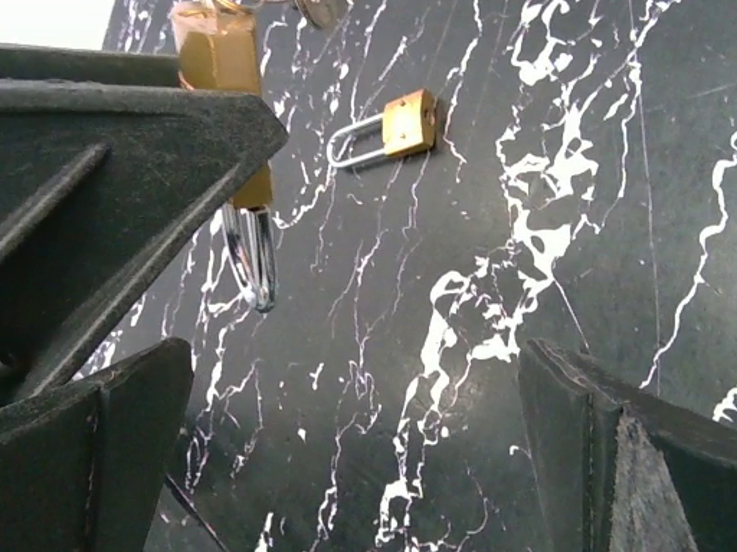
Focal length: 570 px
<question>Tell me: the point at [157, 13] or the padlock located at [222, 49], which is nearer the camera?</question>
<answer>The padlock located at [222, 49]</answer>
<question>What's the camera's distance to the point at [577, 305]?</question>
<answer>22.4 cm</answer>
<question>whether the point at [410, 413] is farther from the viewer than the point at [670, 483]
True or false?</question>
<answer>True</answer>
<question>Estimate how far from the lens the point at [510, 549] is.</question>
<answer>22.6 cm</answer>
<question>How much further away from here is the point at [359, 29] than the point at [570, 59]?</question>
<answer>10.0 cm</answer>
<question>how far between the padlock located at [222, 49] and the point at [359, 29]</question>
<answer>25.3 cm</answer>
